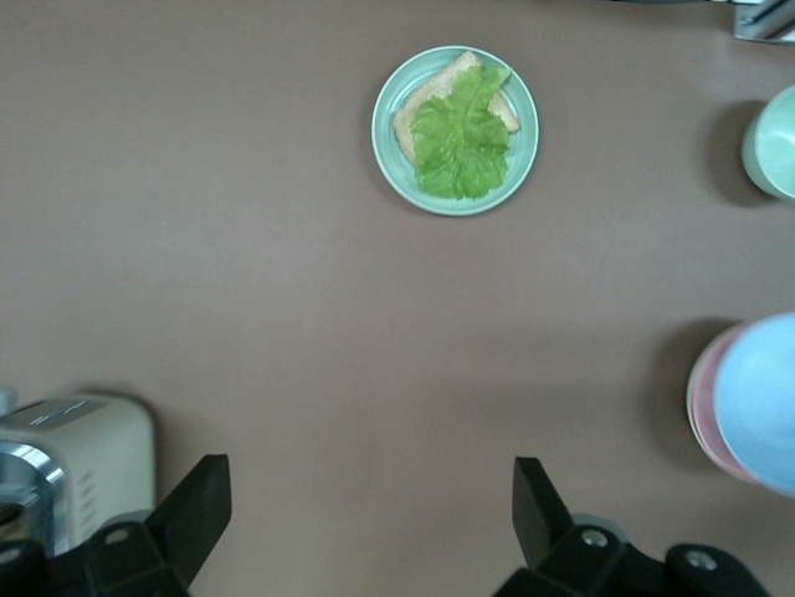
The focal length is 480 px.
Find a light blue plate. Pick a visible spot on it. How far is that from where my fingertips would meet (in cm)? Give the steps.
Where the fingertips would meet: at (371, 486), depth ≈ 16.4 cm
Light blue plate: at (754, 379), depth ≈ 60.5 cm
Forward = object depth - fingertip depth = 60.5 - 16.4 = 44.1 cm
Right of the fingertips ≈ 45.9 cm
Down from the fingertips ≈ 3.4 cm
Total distance = sqrt(forward^2 + right^2 + down^2) = sqrt(44.1^2 + 45.9^2 + 3.4^2) = 63.7 cm
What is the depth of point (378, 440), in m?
0.61
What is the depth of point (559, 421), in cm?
61.6
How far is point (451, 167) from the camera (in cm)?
58.1
